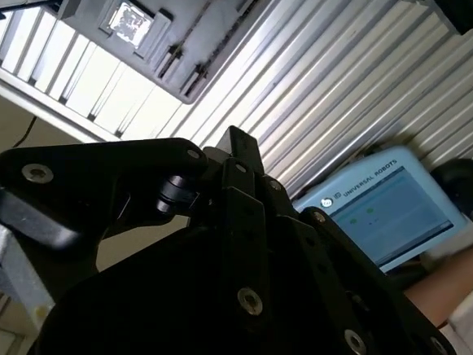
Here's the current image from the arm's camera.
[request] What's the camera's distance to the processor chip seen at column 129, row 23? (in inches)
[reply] 13 in.
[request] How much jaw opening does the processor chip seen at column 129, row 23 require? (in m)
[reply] 0.04 m.
